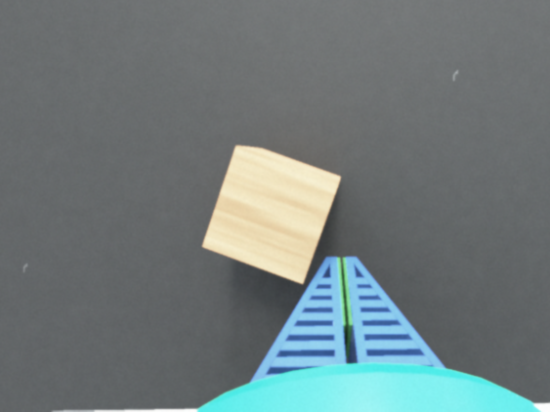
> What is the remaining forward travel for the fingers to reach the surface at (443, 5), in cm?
That'd be 5 centimetres.
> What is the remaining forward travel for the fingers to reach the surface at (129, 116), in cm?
That'd be 4 centimetres.
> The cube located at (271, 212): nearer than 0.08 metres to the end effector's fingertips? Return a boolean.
true
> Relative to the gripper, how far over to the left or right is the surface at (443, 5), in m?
Estimate: 0.04 metres right.
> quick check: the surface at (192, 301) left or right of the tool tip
It's left for the surface at (192, 301).
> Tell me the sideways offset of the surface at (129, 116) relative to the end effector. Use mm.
That's 76 millimetres left.
